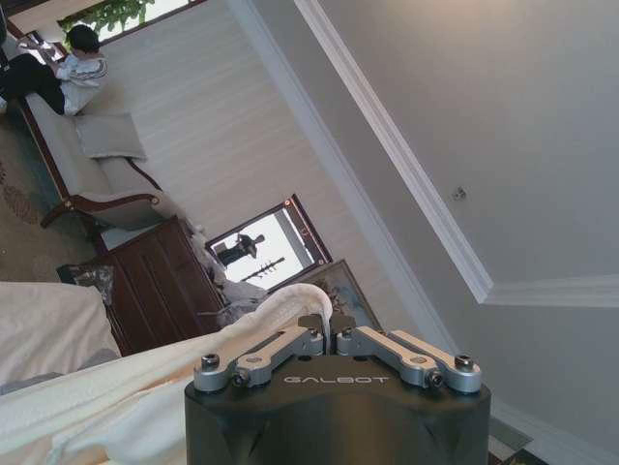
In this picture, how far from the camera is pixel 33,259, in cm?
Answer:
~246.4 cm.
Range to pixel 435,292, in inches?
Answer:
~128.0 in.
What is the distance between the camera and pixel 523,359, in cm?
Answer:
~244.5 cm.
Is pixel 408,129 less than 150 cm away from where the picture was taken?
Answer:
No.
